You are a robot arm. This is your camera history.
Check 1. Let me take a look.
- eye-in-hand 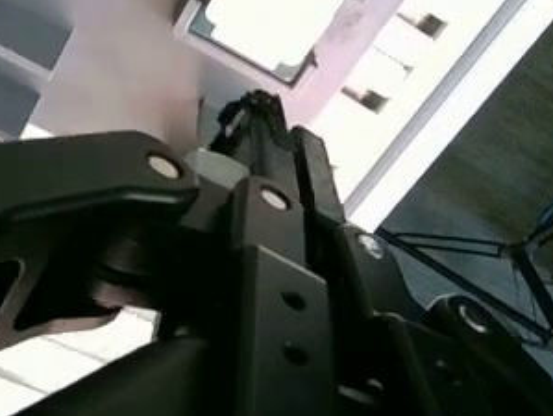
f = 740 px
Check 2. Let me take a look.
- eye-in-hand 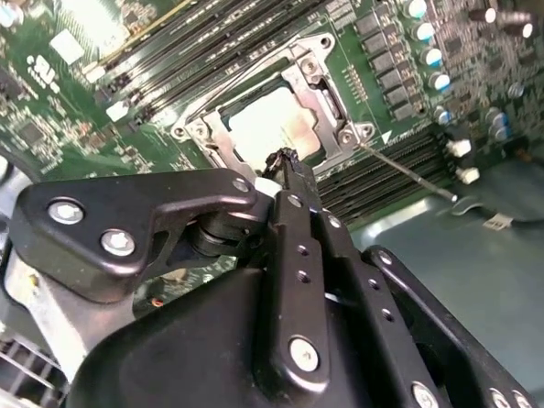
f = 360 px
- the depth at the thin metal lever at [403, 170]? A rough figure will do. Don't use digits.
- Two hundred twenty-nine millimetres.
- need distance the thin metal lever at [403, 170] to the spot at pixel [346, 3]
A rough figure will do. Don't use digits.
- One hundred four millimetres.
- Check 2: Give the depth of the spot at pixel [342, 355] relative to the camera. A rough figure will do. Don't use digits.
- Seventy-nine millimetres.
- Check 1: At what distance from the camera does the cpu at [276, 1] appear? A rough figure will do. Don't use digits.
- Two hundred seventy-two millimetres.
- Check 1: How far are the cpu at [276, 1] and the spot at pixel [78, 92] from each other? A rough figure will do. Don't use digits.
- Ninety-four millimetres.
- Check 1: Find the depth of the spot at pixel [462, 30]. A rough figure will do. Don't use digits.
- Three hundred seven millimetres.
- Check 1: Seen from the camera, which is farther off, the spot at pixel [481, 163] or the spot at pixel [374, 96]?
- The spot at pixel [481, 163].
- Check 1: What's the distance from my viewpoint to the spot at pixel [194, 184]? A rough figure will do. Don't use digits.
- One hundred sixteen millimetres.
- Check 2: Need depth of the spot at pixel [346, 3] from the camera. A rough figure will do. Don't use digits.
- One hundred seventy-nine millimetres.
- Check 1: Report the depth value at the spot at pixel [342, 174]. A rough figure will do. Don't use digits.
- Three hundred forty-two millimetres.
